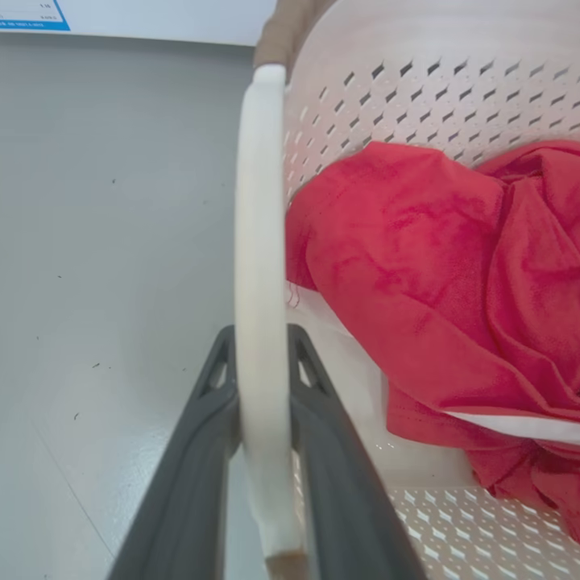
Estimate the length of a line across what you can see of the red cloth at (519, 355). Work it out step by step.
Real span ≈ 18.5 cm
Edge pixels: (515, 497), (527, 146)
Span in the image = √((527 - 515)² + (497 - 146)²) = 351 px
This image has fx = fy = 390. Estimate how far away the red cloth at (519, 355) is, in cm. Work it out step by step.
Depth = focal length · real span / span in the image = 390 · 18.5 / 351 = 20.6 cm
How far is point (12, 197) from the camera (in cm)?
24.2
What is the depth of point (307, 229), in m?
0.223
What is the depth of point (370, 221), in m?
0.218
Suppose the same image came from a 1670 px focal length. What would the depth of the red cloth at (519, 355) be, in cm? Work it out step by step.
Depth = focal length · real span / span in the image = 1670 · 18.5 / 351 = 88.0 cm
